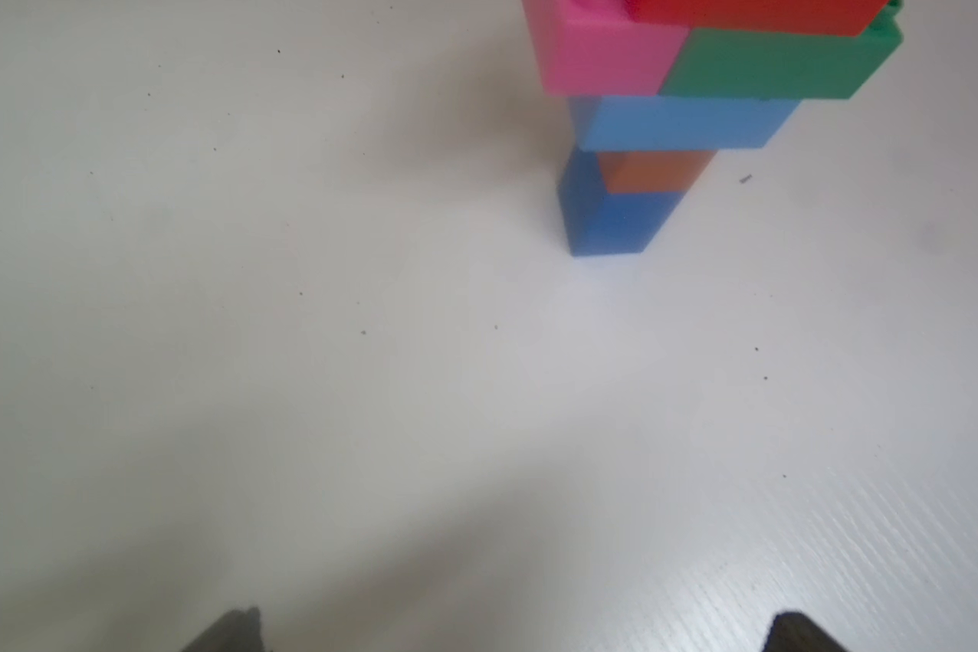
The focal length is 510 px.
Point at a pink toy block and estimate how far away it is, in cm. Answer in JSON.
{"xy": [602, 54], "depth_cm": 11.4}
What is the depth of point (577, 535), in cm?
16.3
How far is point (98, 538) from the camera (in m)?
0.139
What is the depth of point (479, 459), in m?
0.166
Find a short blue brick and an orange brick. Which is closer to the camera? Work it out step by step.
Short blue brick: at (618, 124), depth ~ 13.5 cm
Orange brick: at (638, 172), depth ~ 16.1 cm
Depths: 13.5 < 16.1
Closer to the camera: short blue brick
